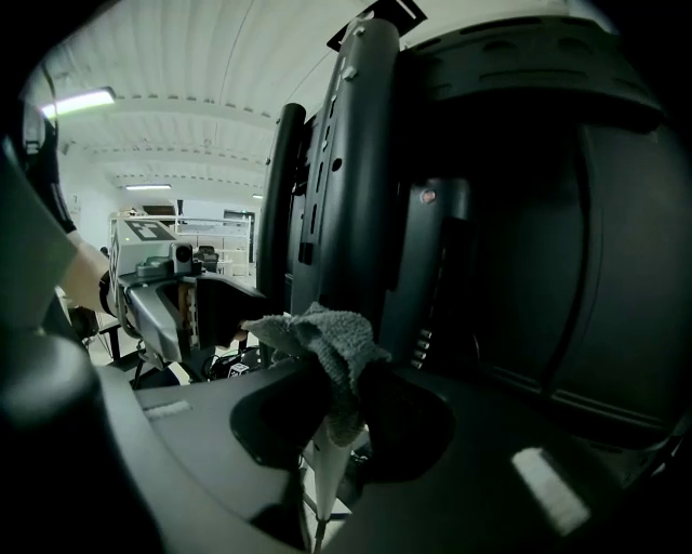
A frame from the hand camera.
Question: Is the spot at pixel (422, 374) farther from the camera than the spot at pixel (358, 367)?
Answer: no

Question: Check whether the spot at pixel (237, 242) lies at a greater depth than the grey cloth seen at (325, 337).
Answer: yes

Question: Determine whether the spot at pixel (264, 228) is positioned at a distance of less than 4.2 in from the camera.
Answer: no

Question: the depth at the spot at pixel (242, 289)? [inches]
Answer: approximately 6.3 in

